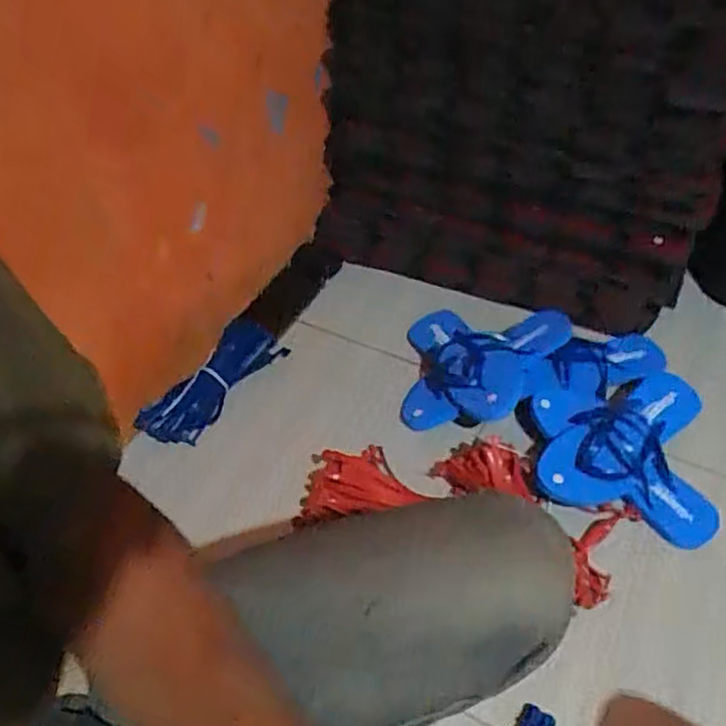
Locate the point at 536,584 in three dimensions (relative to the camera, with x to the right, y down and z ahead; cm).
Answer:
(9.3, 11.8, 36.0)

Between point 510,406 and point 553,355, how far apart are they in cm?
8.6

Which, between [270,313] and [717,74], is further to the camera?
[270,313]

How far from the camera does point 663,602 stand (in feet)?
2.48

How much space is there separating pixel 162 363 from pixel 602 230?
0.64m

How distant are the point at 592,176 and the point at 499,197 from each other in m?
0.21

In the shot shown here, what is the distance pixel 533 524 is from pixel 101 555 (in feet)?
0.76

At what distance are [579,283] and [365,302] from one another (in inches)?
12.88

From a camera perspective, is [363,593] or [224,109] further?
[224,109]

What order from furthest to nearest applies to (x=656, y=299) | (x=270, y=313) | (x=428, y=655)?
(x=270, y=313) > (x=656, y=299) > (x=428, y=655)

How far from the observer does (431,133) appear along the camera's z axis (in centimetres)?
98.7

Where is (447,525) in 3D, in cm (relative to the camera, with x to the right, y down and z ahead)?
(5.0, 9.6, 40.0)

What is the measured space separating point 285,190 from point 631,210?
0.48 metres

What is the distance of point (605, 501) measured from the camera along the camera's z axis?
0.79 m

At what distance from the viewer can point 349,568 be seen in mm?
396

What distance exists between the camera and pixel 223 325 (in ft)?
3.22

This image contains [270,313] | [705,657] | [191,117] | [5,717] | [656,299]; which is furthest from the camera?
[270,313]

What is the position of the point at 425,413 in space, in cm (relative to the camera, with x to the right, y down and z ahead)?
(8.2, 6.6, 88.4)

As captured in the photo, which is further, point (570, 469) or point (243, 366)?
point (243, 366)

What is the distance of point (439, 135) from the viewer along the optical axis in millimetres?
996

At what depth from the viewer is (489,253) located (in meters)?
1.09

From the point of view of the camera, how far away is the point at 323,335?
1021mm

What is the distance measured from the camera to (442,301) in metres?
1.08
